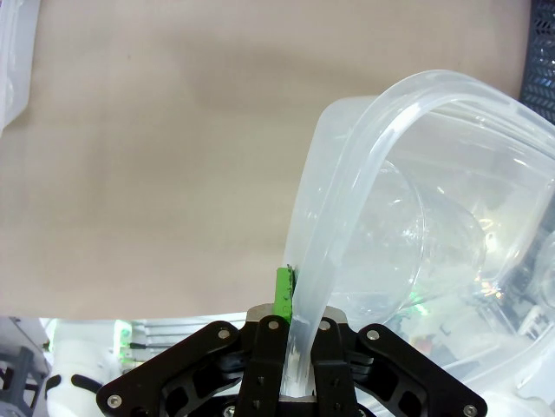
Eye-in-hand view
how far is it the spot at (391, 76) to the spot at (153, 305)
Give it in cm. No need to be exact. Use a full sentence.
The vector from the spot at (391, 76) to the spot at (153, 305) has a length of 45 centimeters.

Tell me the distance between the spot at (34, 398) and the spot at (75, 176). Give it in cm. No need to be exact. Use a full sentence.
From the spot at (34, 398) to the spot at (75, 176) it is 192 centimeters.

Guess how far the spot at (391, 76) is from the lens. Give it in cm. No need to be exact. Tell me briefly.
The spot at (391, 76) is at a depth of 38 centimeters.

From where the camera sits, does the spot at (34, 398) lie nearer than the spot at (101, 227)? True or false?
false

Of the two, the spot at (363, 55) and the spot at (107, 175), which is closest to the camera? Use a full sentence.
Looking at the spot at (363, 55) and the spot at (107, 175), the camera sits closer to the spot at (107, 175).

Could you estimate how far the spot at (75, 176) is from the camera, in cm? No need to be exact. Use a full sentence.
By my estimate, the spot at (75, 176) is 29 centimeters from the camera.

From the camera, how far is the spot at (153, 305), in cm? No need to be exact. Use a full sentence.
Along the camera's viewing axis, the spot at (153, 305) is 40 centimeters out.

Estimate how far the spot at (363, 55) lies from the spot at (107, 175) in the physical scene. Give it in cm. No need to be exact. Use a full sentence.
A straight line from the spot at (107, 175) to the spot at (363, 55) would be 33 centimeters long.

